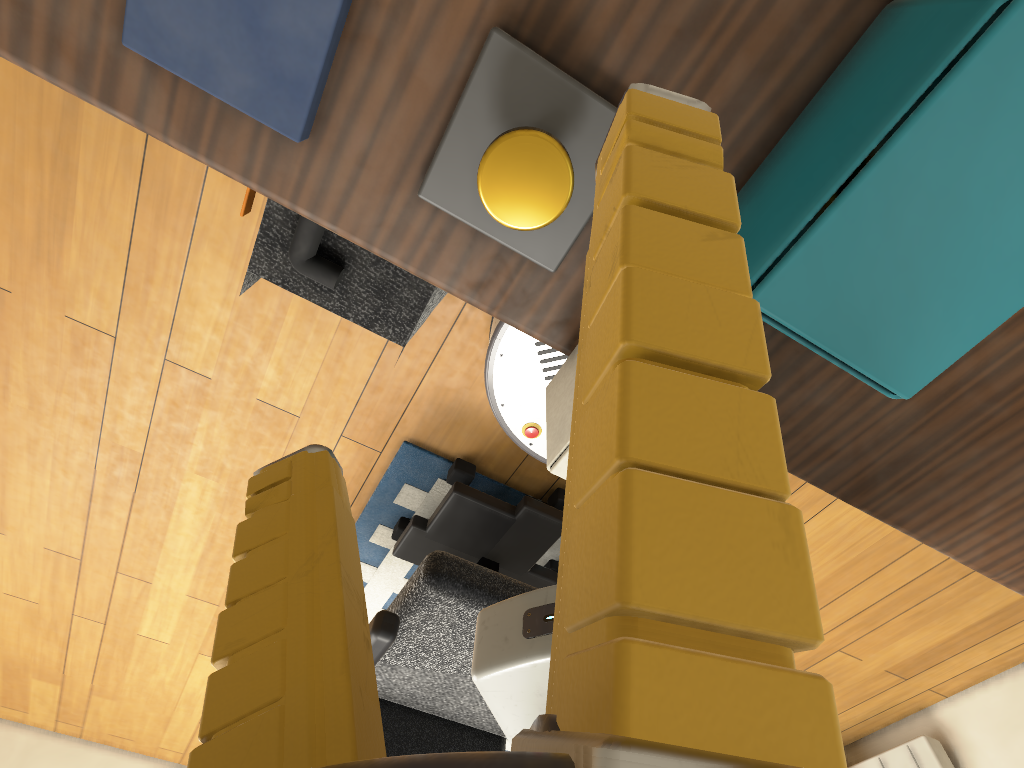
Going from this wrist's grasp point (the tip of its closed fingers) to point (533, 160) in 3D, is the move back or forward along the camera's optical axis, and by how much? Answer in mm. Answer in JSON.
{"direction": "forward", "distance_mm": 225}

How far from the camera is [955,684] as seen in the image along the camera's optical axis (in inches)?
85.71

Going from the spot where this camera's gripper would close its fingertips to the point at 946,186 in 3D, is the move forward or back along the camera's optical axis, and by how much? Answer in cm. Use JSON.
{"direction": "forward", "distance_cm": 18.8}

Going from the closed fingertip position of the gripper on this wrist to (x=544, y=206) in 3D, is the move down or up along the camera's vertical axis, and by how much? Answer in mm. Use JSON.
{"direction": "up", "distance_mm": 138}

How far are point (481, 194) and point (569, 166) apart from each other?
0.065m

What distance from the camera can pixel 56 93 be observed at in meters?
1.111

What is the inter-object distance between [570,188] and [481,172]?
0.064 metres

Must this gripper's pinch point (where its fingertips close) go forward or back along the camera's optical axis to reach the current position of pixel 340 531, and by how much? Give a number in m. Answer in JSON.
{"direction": "back", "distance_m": 0.023}

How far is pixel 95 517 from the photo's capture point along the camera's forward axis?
6.051 feet

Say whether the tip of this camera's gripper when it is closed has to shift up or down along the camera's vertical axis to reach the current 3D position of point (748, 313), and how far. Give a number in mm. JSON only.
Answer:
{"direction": "up", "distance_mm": 17}

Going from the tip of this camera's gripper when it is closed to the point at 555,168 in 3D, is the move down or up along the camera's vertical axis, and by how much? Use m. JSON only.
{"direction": "up", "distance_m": 0.160}

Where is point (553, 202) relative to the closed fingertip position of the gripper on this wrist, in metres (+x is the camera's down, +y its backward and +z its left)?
(-0.140, -0.240, -0.022)

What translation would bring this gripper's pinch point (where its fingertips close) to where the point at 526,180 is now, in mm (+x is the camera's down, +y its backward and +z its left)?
(-153, -233, -2)

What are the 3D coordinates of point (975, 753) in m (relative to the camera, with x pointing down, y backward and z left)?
(1.459, -2.078, -1.830)

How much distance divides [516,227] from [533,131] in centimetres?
6.6

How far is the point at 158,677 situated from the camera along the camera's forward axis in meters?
2.436

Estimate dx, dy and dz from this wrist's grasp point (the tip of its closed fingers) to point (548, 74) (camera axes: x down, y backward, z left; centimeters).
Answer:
(-24.2, -25.5, -1.9)

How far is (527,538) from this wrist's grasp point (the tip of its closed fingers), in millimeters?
1529

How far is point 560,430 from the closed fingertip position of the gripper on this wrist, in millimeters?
342

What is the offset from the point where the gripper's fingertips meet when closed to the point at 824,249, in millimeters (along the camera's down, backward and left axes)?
(-99, -214, -202)
